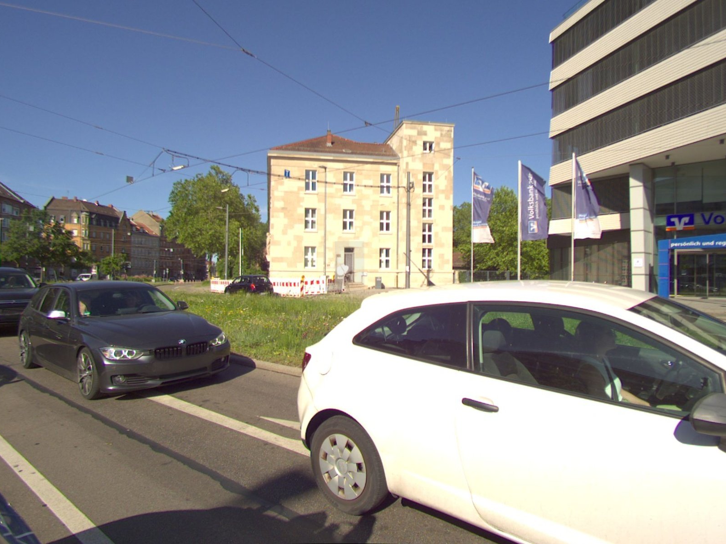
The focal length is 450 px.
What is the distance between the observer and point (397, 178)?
4379 cm

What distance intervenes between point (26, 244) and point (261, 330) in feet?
236

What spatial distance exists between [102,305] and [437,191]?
1493 inches

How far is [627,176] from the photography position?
103 feet

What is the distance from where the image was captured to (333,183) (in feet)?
140

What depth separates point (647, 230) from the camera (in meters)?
29.3

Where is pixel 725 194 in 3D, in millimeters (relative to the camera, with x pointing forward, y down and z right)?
(28013, -4516, 21713)

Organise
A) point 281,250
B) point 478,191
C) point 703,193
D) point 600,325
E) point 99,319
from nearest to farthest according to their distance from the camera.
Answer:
1. point 600,325
2. point 99,319
3. point 478,191
4. point 703,193
5. point 281,250

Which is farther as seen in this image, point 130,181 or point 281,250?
point 281,250

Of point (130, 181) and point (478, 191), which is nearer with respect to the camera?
point (130, 181)

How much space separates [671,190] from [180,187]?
5982 centimetres

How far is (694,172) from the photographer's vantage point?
2906cm

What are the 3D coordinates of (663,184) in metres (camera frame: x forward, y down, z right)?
(30.13, -5.53, 19.43)

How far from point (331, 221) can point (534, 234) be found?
2261cm

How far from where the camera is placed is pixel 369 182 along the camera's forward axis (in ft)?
142

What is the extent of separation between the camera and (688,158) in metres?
27.9

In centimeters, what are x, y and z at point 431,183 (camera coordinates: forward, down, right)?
(4321, -820, 641)

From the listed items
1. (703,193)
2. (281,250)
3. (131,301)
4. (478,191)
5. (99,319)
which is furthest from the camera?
(281,250)

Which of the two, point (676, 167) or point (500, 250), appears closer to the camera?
point (676, 167)

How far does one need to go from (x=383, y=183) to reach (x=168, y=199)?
3544 centimetres

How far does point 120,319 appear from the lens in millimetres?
5838

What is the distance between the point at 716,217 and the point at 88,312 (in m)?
33.3

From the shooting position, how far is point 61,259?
73.3 metres
